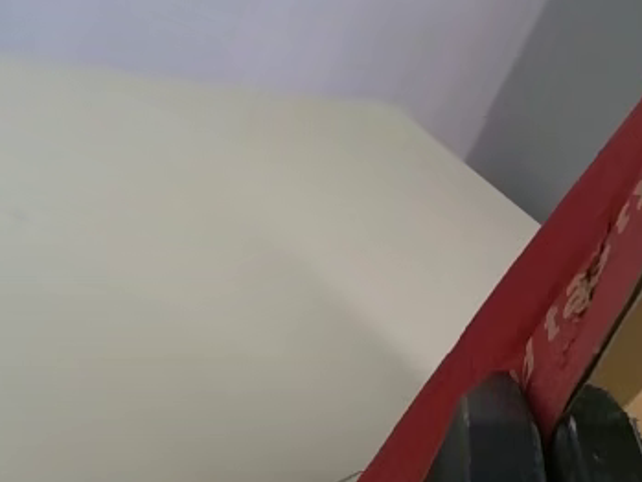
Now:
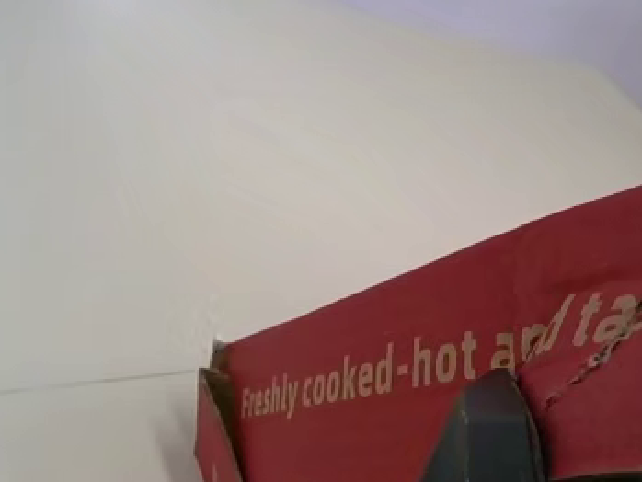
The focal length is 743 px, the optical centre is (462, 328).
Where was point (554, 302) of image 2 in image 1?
moved
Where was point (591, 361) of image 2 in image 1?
on the gripper
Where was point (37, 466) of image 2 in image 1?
out of view
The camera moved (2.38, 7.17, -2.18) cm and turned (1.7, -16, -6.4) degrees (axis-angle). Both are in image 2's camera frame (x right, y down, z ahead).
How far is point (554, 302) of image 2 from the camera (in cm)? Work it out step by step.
Same point in image 1: it moved, so can't triangulate
Estimated depth ≈ 10.0 cm
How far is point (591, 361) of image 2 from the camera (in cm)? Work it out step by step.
Same point in image 1: it moves with the camera, so can't triangulate
Estimated depth ≈ 8.2 cm
